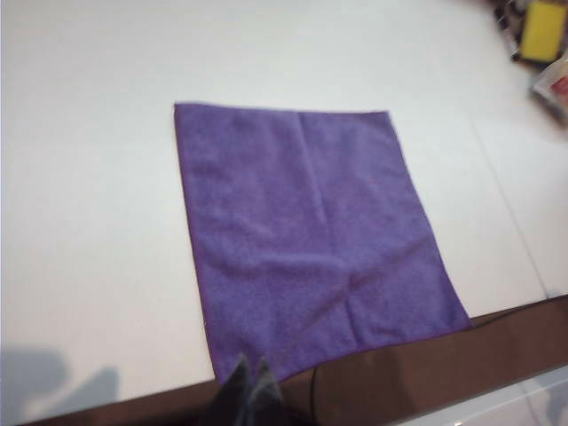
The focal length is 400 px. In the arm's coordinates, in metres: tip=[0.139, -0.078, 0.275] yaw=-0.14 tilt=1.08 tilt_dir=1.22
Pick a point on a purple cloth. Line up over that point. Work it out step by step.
Purple cloth: pixel (320, 268)
Spot straight below the gripper: (148, 423)
Offset right in the image: about 0.136 m
Offset up in the image: about 0.141 m
Image right, in the arm's axes = (cos(yaw), sin(yaw)) = (cos(-0.14), sin(-0.14)) = (0.990, -0.140)
Image up, in the arm's axes = (-sin(yaw), cos(yaw)) = (0.140, 0.990)
Move = offset right * image right + offset up * image up = 0.136 * (0.990, -0.140) + 0.141 * (0.140, 0.990) = (0.154, 0.121) m
Goal = tip + move = (0.139, -0.078) + (0.154, 0.121) = (0.293, 0.043) m
Length of the move = sqrt(0.154^2 + 0.121^2) = 0.196 m
Already lined up (within 0.02 m)? 0.196 >= 0.02, so no
